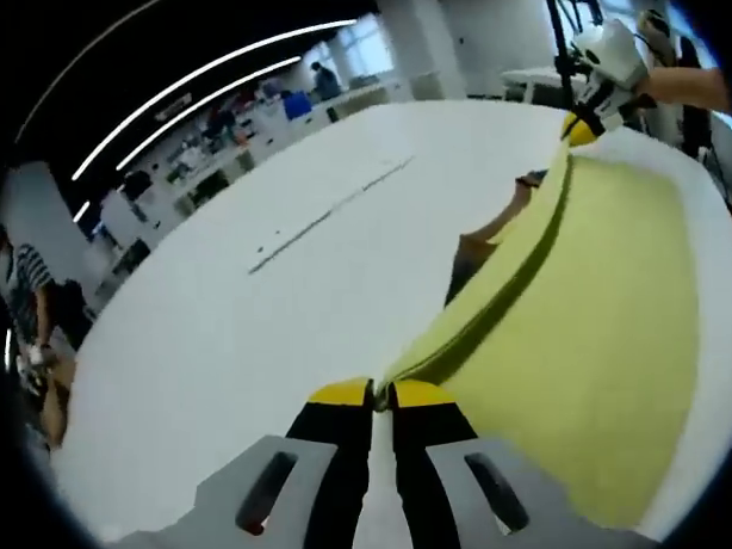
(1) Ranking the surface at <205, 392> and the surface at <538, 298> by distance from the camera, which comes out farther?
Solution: The surface at <205, 392>
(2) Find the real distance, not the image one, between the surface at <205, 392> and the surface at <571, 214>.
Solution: ~369 mm
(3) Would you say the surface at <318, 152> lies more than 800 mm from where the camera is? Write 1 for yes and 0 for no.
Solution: 0
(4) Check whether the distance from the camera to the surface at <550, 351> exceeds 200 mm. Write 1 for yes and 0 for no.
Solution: 0
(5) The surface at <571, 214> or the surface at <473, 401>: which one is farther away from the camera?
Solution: The surface at <571, 214>
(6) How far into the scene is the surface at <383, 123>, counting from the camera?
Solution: ~589 mm
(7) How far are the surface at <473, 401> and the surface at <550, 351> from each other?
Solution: ~50 mm
